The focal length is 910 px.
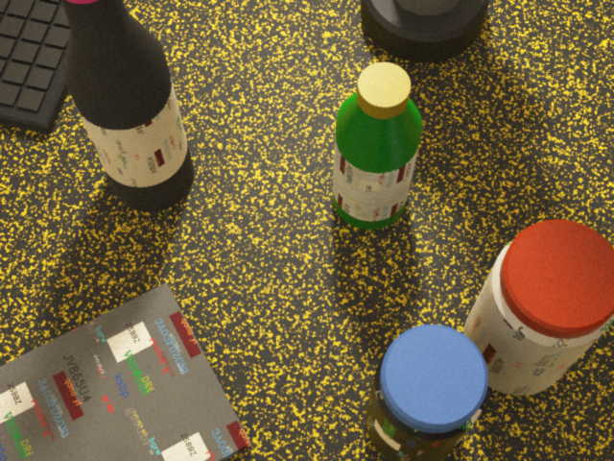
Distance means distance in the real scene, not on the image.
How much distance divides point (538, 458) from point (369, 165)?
0.701ft

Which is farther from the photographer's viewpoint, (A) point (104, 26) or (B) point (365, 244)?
(B) point (365, 244)

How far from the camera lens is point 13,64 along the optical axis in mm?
673

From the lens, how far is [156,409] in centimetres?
57.6

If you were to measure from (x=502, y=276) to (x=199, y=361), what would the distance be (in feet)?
0.695

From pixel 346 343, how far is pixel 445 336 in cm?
13.1

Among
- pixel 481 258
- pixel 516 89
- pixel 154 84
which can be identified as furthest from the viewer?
pixel 516 89

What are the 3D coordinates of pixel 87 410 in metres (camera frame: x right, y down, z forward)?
(-0.139, 0.114, 0.576)

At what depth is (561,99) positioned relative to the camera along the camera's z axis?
2.227 ft

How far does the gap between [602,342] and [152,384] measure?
297mm

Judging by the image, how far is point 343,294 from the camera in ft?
2.024

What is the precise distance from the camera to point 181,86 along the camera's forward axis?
68.5cm

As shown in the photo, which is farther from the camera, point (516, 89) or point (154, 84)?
point (516, 89)

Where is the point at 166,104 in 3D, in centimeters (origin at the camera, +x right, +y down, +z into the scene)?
(-8.4, -7.6, 54.5)

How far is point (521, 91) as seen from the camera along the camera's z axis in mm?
682

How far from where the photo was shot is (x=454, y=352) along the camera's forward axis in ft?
1.571

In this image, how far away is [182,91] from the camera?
0.683 metres
